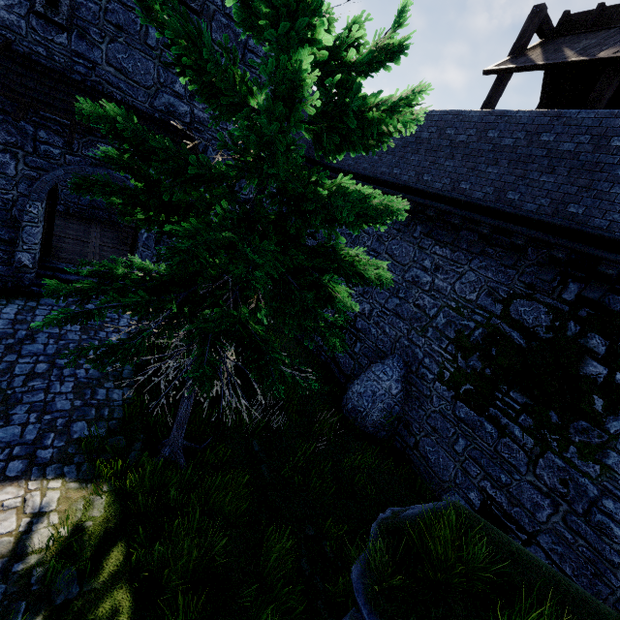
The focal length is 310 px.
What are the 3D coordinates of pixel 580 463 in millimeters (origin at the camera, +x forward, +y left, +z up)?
(6891, -6019, -3413)

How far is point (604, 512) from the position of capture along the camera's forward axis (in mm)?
6496

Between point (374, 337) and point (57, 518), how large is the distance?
9.90 meters

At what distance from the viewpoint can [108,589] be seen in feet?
14.1

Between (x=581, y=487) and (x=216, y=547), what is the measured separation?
772cm

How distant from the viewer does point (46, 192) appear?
30.4 ft

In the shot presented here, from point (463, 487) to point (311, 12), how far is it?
10.7 m

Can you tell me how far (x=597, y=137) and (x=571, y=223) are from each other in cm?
196

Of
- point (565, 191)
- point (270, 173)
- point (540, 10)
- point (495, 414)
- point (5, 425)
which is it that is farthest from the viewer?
point (540, 10)

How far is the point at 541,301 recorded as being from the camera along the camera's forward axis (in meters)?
7.88

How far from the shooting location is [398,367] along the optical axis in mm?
10750

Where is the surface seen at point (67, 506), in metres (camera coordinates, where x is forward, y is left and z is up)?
(5.07, 3.97, -3.21)

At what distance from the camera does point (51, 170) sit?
30.0ft

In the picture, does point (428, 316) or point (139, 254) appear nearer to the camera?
point (428, 316)

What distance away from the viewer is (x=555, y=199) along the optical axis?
7.50 m

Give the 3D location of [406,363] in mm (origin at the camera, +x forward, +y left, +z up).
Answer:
(10750, -3343, -1864)

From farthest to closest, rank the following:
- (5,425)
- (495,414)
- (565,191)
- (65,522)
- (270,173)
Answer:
(495,414)
(565,191)
(5,425)
(65,522)
(270,173)

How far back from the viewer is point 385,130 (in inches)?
161

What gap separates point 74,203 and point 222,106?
54.4 ft

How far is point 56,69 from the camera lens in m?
8.25

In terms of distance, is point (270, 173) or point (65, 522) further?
point (65, 522)

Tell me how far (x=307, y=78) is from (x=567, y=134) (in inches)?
323

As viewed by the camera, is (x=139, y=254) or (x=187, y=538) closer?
(x=187, y=538)
